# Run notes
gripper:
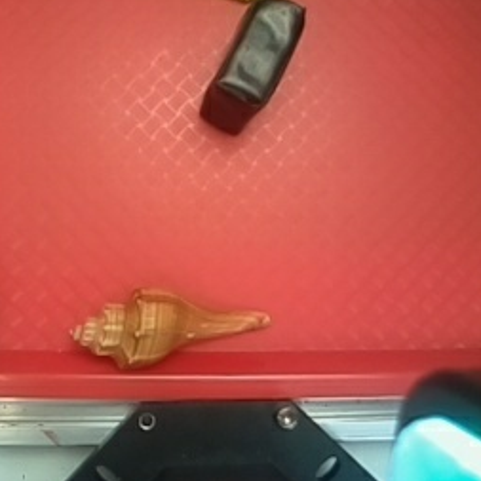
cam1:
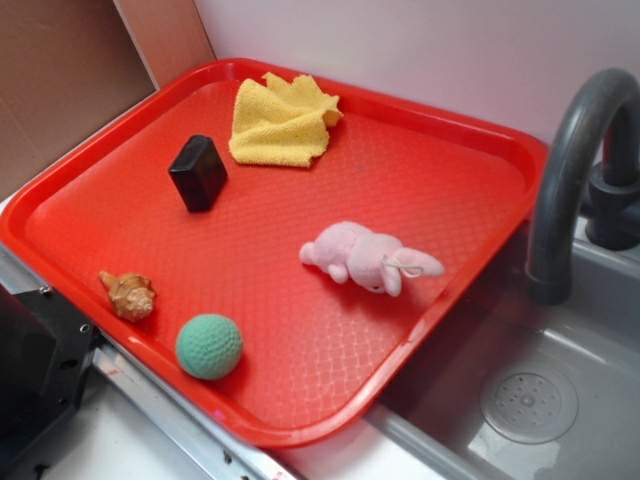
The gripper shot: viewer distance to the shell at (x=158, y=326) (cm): 25.5
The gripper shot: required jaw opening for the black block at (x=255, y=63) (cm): 2.4
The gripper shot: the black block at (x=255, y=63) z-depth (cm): 25.6
